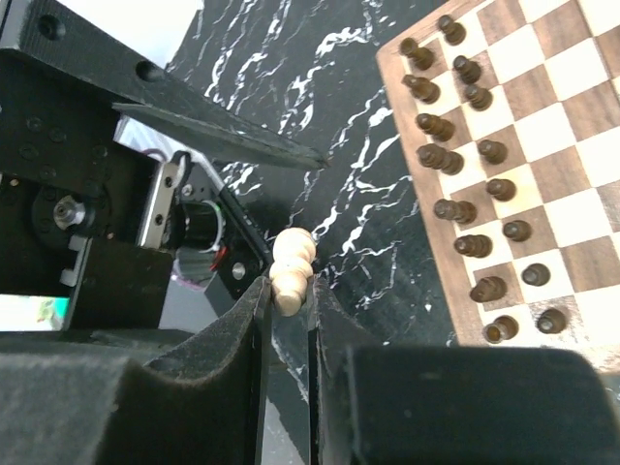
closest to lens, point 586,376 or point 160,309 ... point 586,376
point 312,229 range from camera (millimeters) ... 441
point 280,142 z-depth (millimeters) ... 172
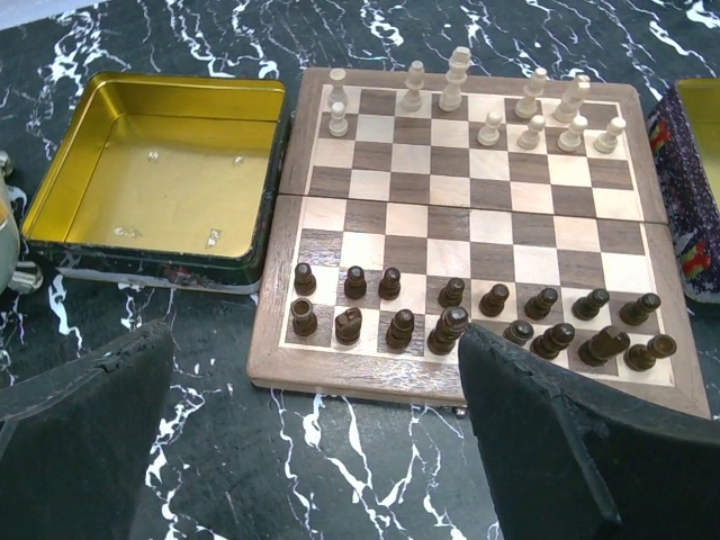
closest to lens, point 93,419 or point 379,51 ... point 93,419
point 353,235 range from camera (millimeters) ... 359
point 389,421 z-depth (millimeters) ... 324
